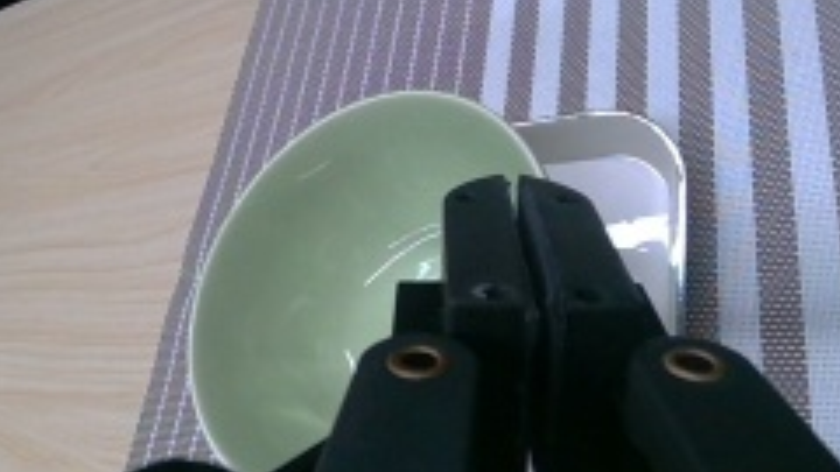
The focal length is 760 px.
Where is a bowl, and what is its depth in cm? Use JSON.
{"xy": [327, 236], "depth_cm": 25.8}
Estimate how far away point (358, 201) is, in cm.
25.6
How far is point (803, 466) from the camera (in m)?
0.06
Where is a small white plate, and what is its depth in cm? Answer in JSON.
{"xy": [607, 155], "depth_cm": 26.2}
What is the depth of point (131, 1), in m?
0.51
